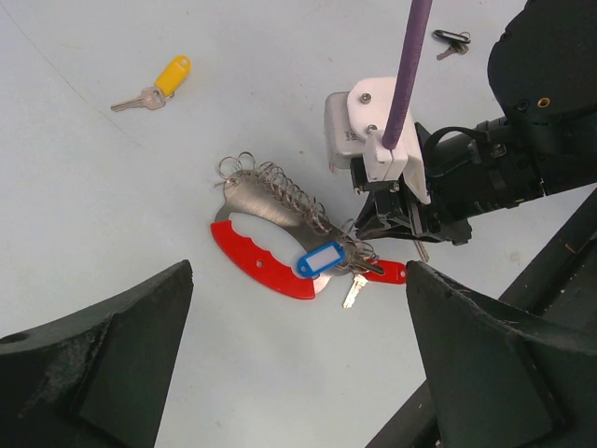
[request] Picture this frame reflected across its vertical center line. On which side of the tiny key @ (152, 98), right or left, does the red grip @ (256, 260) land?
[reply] left
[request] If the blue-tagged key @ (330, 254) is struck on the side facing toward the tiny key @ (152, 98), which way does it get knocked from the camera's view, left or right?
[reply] right
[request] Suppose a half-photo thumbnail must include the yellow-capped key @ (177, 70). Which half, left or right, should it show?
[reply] left
